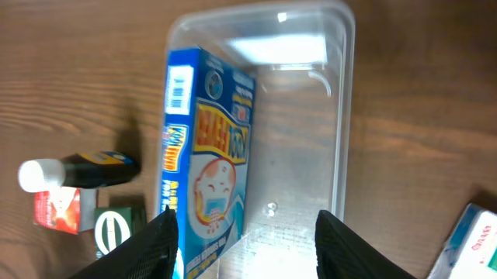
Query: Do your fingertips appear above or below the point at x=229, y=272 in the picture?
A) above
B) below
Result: A)
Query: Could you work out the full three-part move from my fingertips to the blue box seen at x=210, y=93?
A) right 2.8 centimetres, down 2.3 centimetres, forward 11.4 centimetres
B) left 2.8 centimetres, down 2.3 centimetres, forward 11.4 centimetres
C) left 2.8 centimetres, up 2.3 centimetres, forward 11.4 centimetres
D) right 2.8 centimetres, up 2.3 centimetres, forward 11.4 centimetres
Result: C)
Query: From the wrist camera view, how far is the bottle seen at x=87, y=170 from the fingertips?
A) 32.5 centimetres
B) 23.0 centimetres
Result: B)
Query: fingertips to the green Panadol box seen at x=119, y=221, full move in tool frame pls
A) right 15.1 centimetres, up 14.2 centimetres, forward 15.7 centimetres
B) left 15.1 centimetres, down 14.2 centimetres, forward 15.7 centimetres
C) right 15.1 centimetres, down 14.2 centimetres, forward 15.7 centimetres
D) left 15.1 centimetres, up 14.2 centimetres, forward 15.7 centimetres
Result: B)
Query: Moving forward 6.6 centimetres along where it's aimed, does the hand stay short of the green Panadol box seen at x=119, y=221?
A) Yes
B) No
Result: A)
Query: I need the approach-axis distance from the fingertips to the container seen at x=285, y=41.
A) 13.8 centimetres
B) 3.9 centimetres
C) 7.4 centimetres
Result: A)
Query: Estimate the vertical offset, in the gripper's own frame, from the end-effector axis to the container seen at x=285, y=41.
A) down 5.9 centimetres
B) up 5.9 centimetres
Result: B)
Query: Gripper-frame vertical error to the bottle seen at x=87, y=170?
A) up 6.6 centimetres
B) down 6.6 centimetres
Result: B)
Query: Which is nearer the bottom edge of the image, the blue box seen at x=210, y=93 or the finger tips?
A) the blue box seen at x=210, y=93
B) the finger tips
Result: B)
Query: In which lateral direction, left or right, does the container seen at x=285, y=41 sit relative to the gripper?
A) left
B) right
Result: B)
